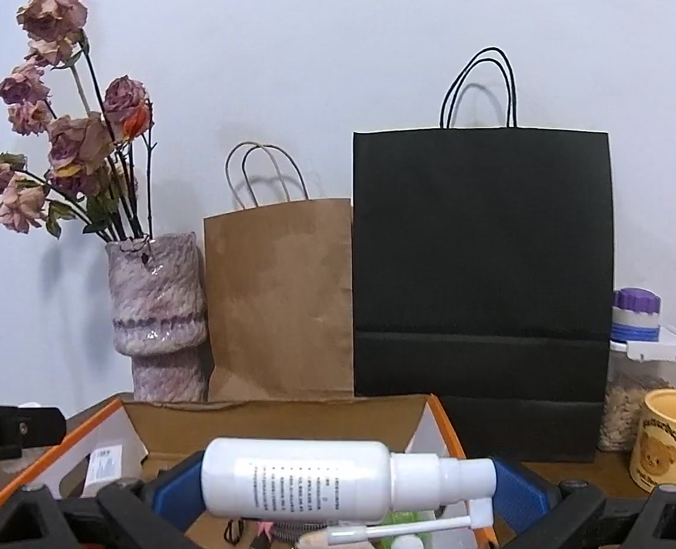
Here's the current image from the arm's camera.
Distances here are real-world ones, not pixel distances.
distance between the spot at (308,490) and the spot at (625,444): 42.0 cm
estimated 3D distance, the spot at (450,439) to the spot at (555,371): 14.7 cm
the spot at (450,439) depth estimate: 30.3 cm
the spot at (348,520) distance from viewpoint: 10.9 cm
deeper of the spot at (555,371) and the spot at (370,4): the spot at (370,4)
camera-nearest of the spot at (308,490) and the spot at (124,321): the spot at (308,490)
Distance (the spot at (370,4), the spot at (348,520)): 59.0 cm
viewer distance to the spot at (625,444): 36.6 cm
